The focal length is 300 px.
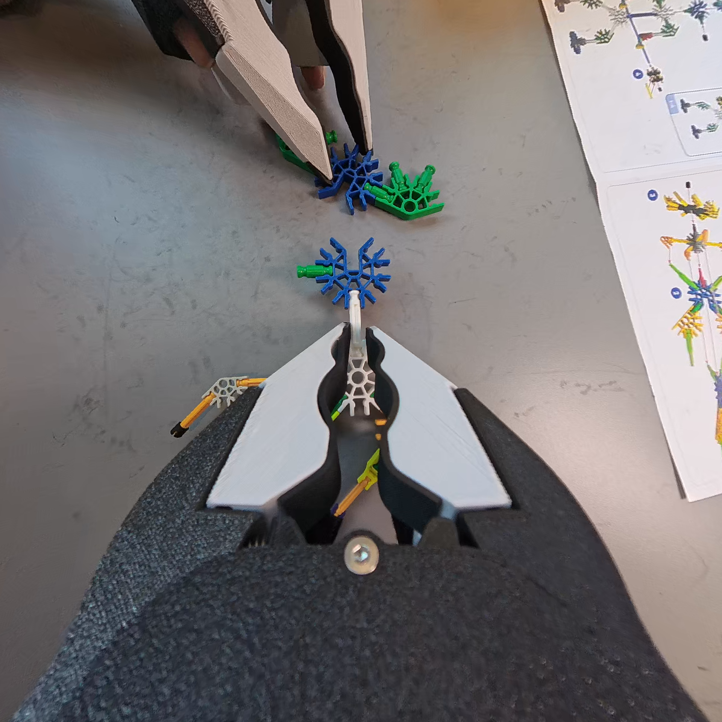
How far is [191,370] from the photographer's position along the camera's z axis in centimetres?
15.7

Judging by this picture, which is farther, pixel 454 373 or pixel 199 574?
pixel 454 373

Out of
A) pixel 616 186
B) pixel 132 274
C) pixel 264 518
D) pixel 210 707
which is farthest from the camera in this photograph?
pixel 616 186

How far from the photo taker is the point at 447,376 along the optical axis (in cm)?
16.6

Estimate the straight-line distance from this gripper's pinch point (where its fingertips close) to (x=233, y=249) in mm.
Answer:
85

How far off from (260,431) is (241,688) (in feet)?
0.162

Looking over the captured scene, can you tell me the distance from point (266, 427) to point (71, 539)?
14.4cm

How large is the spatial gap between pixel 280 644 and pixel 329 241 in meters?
0.167

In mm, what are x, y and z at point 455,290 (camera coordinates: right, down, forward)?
(53, -40, 172)

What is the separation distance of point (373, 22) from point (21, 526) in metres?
0.336

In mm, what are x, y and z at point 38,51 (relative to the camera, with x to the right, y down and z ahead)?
(-182, -175, 171)

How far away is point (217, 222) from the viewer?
16.7 cm

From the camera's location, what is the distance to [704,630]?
6.21 inches

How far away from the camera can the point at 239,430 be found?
8.1 cm

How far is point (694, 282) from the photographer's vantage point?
181mm

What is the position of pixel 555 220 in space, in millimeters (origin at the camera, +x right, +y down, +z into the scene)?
(116, -84, 181)

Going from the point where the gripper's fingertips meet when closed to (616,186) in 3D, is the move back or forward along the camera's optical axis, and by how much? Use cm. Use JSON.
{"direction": "forward", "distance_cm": 3.3}

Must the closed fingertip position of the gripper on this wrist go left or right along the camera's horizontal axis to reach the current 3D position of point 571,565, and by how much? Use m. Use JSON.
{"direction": "right", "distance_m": 0.038}

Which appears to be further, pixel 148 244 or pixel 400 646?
pixel 148 244

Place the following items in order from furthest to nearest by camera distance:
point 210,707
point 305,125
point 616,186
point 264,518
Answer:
point 616,186, point 305,125, point 264,518, point 210,707

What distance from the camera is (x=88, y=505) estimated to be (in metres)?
0.146

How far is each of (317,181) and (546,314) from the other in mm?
150

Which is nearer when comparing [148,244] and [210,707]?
[210,707]

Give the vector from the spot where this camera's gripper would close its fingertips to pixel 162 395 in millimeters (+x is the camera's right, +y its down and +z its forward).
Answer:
(-101, 32, 2)

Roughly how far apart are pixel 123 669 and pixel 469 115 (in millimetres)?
259

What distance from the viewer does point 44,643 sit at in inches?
5.41

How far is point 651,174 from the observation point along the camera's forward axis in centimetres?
18.8
